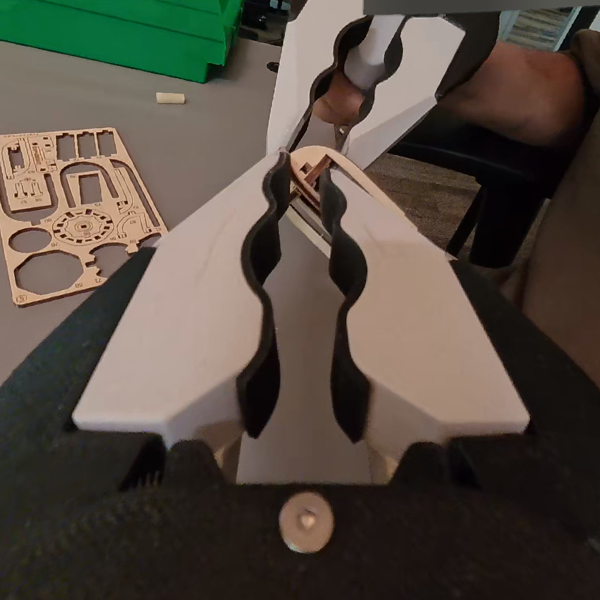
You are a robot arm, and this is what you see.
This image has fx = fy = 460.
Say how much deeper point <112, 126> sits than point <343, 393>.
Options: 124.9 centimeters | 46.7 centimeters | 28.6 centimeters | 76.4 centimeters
28.6 centimeters
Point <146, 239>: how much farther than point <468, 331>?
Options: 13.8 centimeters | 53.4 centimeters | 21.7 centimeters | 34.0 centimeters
21.7 centimeters
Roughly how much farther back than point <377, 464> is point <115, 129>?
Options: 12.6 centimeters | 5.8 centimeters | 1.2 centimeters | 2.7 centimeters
12.6 centimeters
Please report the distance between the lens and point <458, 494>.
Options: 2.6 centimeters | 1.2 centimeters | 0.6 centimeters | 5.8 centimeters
5.8 centimeters
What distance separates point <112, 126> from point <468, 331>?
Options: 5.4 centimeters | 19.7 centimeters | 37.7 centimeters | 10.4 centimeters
37.7 centimeters
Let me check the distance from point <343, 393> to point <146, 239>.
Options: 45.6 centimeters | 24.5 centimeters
24.5 centimeters
